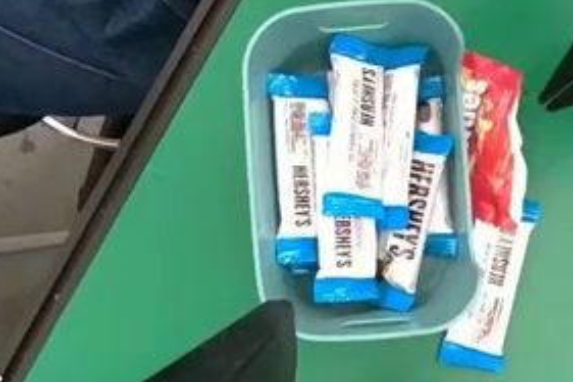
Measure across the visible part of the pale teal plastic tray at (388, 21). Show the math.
True size ≈ 10.8 cm
Edges: (249, 177), (464, 164)
Size in the image = √((464 − 249)² + (177 − 164)²) = 215 px
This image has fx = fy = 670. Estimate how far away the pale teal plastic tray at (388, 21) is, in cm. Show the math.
Depth = focal length × true size ÷ size in the image = 670 × 10.8 ÷ 215 = 33.7 cm
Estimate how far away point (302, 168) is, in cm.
33.4
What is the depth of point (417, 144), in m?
0.339
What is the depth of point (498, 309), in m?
0.353
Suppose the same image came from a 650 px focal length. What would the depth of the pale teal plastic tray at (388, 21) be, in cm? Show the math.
Depth = focal length × true size ÷ size in the image = 650 × 10.8 ÷ 215 = 32.7 cm
